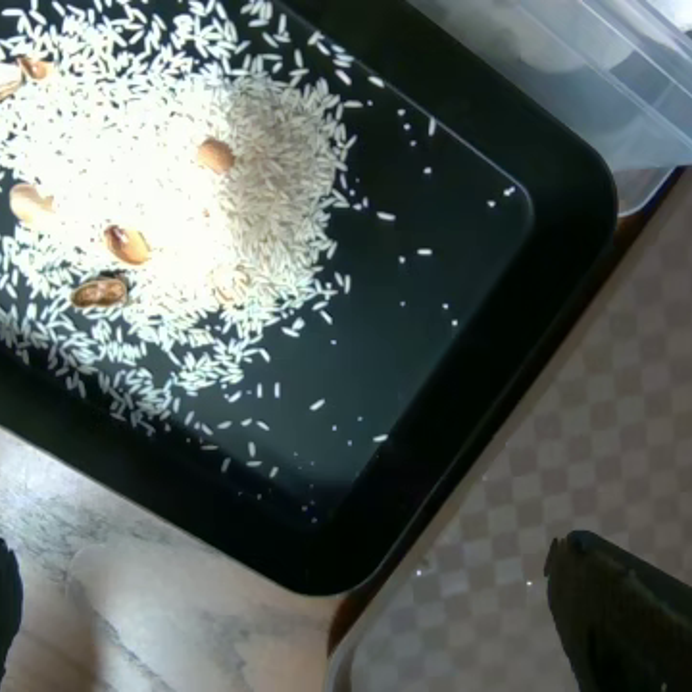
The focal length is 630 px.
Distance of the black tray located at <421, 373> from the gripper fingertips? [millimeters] 173 millimeters
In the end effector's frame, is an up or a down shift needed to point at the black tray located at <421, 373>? down
